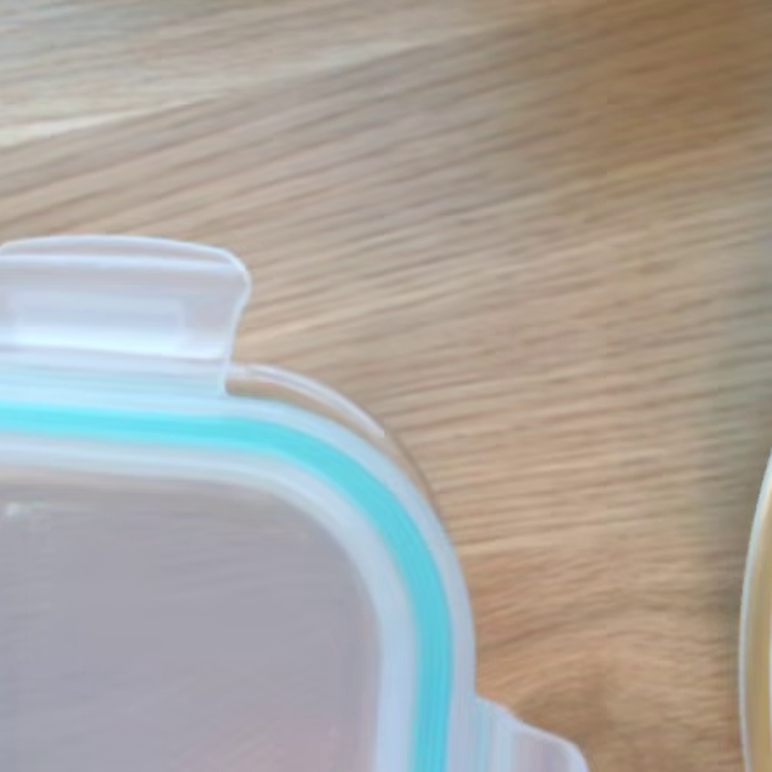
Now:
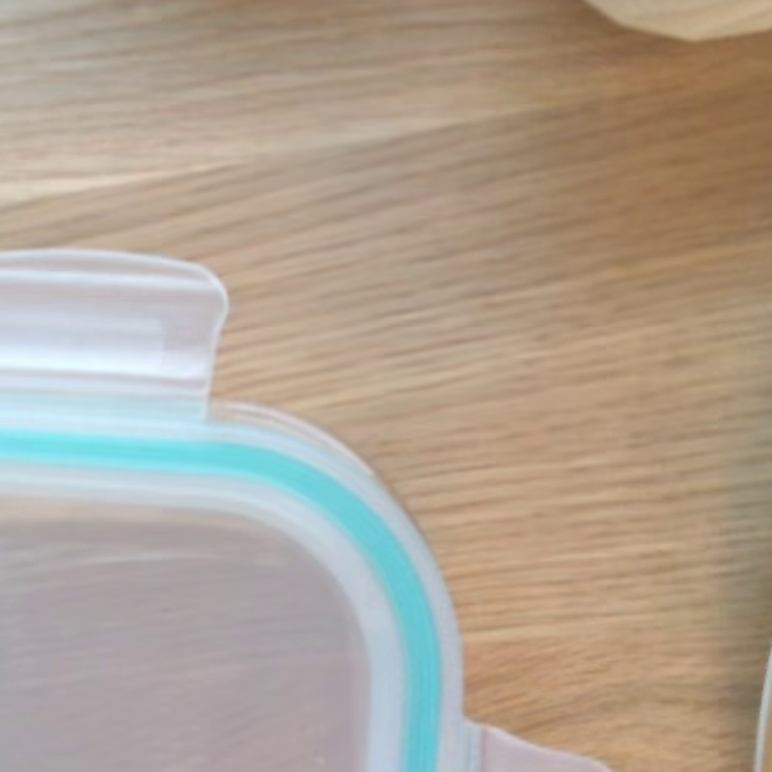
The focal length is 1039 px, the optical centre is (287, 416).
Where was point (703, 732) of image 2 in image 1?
[693, 638]
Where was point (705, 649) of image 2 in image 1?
[692, 554]
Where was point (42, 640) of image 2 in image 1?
[42, 571]
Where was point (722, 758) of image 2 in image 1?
[713, 664]
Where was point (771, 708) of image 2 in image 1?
[750, 600]
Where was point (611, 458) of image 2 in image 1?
[588, 367]
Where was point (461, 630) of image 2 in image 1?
[447, 545]
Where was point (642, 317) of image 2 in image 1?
[614, 225]
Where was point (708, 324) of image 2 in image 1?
[680, 228]
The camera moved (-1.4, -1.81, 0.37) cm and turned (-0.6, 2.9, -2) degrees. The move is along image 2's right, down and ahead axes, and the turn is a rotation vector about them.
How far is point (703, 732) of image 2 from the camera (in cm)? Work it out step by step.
Same point in image 1: (693, 638)
Lens distortion: small
Without the rotation = (693, 638) rotated by (0.6, -2.9, 2) degrees = (625, 636)
Shift in y = 636 − 732 = -96 px
Pixels from centre = 636 − 416 = 220 px
Depth = (focal length × move down − pixels from centre × move ahead) / shift = (1039 × (-1.81) − 220 × 0.37) / (-96) = (-1880.59 − 81.4) / (-96) = -1961.99 / (-96) = 20.4 cm
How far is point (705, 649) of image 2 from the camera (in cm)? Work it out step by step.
Same point in image 1: (692, 554)
Lens distortion: small
Without the rotation = (692, 554) rotated by (0.6, -2.9, 2) degrees = (627, 553)
Shift in y = 553 − 649 = -96 px
Pixels from centre = 553 − 416 = 137 px
Depth = (focal length × move down − pixels from centre × move ahead) / shift = (1039 × (-1.81) − 137 × 0.37) / (-96) = (-1880.59 − 50.69) / (-96) = -1931.28 / (-96) = 20.1 cm
